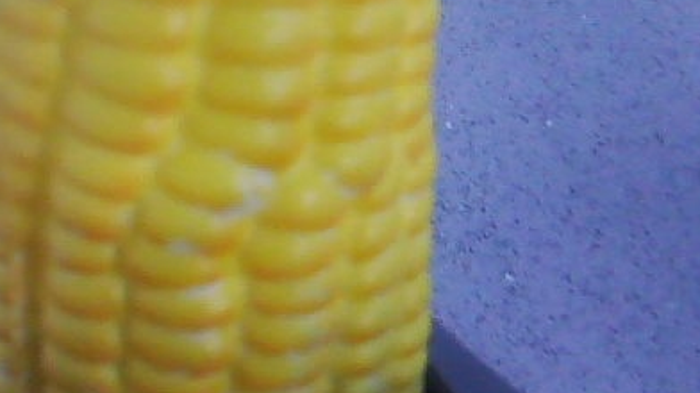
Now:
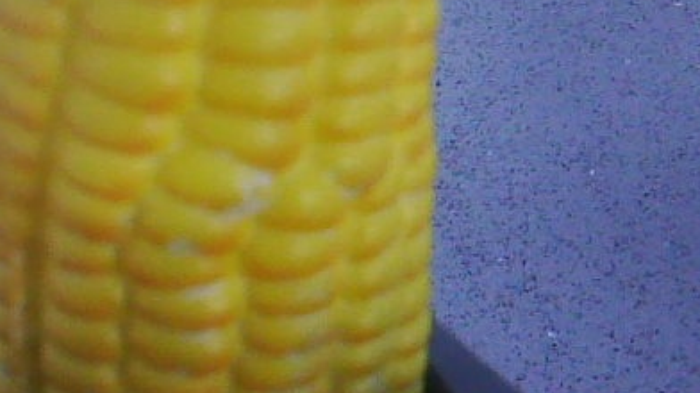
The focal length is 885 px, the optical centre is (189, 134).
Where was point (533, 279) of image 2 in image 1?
[491, 226]
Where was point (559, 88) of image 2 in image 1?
[518, 44]
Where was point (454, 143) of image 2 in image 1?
hidden
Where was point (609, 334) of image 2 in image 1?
[565, 277]
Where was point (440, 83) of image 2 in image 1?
hidden
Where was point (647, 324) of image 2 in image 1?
[600, 265]
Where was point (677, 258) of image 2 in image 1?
[630, 202]
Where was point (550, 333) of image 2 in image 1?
[509, 276]
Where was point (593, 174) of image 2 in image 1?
[550, 124]
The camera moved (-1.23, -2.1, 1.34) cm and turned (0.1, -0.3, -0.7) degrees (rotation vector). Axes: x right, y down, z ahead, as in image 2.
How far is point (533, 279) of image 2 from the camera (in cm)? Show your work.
Match in image 1: (491, 226)
Lens distortion: small
With the camera's turn undone = (491, 226) rotated by (-0.1, 0.3, 0.7) degrees = (495, 231)
Shift in y = 231 - 279 = -48 px
Pixels from centre = 231 - 134 = 97 px
Depth = (focal length * move down - pixels from centre * move ahead) / shift = (885 * (-2.1) - 97 * 1.34) / (-48) = (-1858.5 - 129.98) / (-48) = -1988.48 / (-48) = 41.4 cm
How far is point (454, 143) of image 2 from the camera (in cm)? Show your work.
Match in image 1: hidden, so can't triangulate
Estimated depth ~ 45.5 cm
